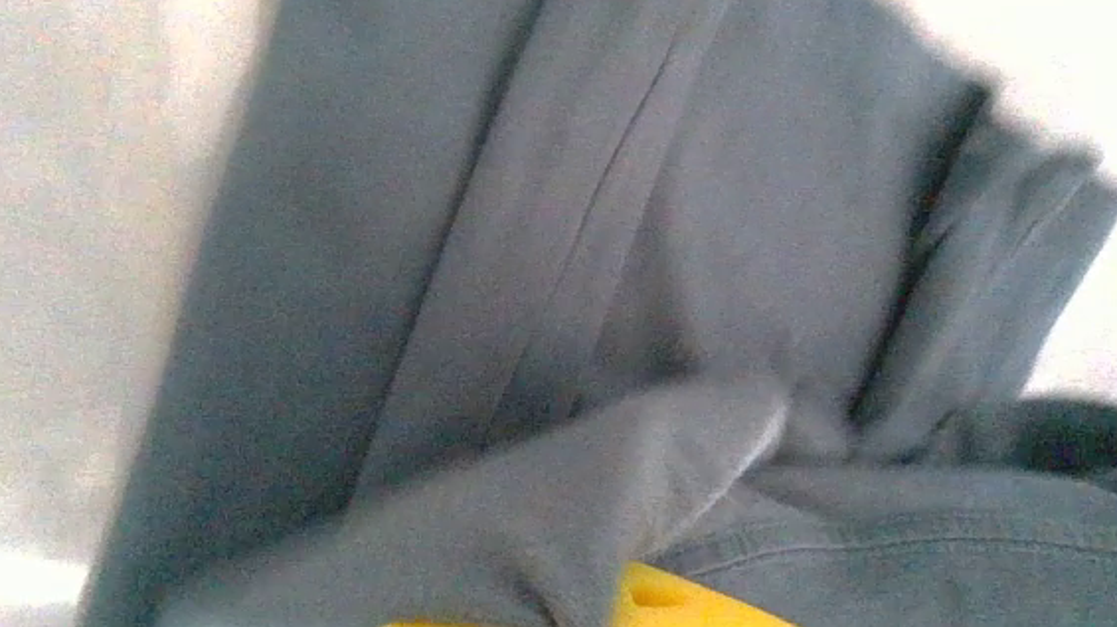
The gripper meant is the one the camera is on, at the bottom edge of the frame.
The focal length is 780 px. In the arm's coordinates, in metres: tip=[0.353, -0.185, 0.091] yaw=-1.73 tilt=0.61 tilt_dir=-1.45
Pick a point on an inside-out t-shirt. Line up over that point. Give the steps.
Inside-out t-shirt: at (609, 228)
Going straight down, the gripper lands at: (374, 405)
Error right in the image ≈ 0.052 m
Error up in the image ≈ 0.029 m
Image right, in the arm's axes = (cos(yaw), sin(yaw)) = (cos(-1.73), sin(-1.73)) = (-0.159, -0.987)
Image up, in the arm's axes = (-sin(yaw), cos(yaw)) = (0.987, -0.159)
Move = error right × image right + error up × image up = 0.052 × (-0.159, -0.987) + 0.029 × (0.987, -0.159) = (0.020, -0.056) m
New position = tip + move = (0.353, -0.185) + (0.020, -0.056) = (0.373, -0.241) m
Length of the move = √(0.020² + (-0.056)²) = 0.059 m
Already lined up (within 0.02 m)? 0.059 ≥ 0.02, so no
